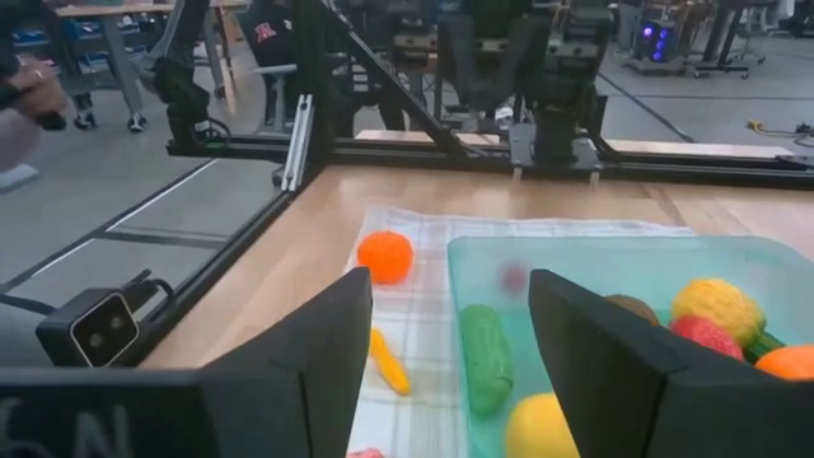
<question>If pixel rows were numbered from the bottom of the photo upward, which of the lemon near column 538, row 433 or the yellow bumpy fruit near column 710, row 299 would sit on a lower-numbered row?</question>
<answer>the lemon</answer>
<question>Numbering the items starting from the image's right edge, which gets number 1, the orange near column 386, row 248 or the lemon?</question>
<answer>the lemon</answer>
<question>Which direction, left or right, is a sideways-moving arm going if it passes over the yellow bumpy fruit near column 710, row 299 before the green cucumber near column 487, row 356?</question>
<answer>left</answer>
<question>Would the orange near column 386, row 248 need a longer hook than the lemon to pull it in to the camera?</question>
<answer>yes</answer>
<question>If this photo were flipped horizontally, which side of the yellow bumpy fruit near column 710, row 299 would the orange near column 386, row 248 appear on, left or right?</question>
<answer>right</answer>
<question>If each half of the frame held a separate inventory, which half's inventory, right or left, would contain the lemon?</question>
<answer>right</answer>
